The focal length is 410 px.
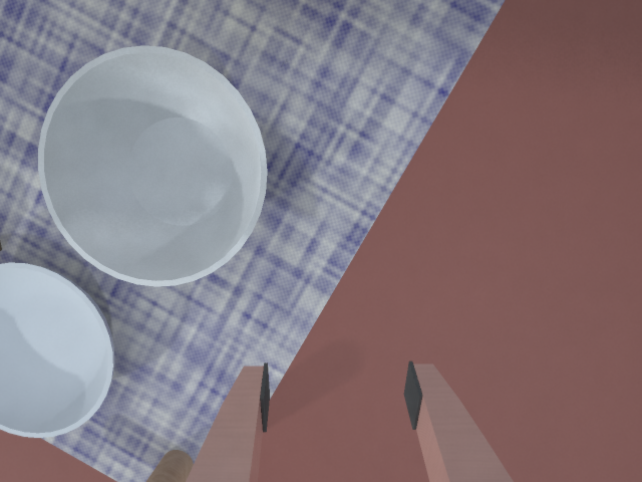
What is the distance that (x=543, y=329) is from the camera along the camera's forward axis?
0.769 feet

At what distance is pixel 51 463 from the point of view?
0.27 m

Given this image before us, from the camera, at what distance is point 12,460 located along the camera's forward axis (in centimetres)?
27.5

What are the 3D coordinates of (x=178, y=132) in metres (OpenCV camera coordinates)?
(-0.080, -0.061, 0.231)

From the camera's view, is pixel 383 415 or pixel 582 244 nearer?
pixel 582 244

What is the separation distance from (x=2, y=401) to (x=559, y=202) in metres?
0.34

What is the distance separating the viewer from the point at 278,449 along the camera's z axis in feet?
0.85

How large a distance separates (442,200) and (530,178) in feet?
0.15

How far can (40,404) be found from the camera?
0.26 meters

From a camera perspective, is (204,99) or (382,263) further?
(382,263)

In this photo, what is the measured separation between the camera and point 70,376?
10.14 inches

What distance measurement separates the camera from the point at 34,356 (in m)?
0.26

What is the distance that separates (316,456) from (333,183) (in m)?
0.17

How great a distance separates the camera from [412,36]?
21.8 cm

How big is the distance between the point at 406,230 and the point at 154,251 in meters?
0.14

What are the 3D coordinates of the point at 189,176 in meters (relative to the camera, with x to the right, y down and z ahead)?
(-0.075, -0.037, 0.234)
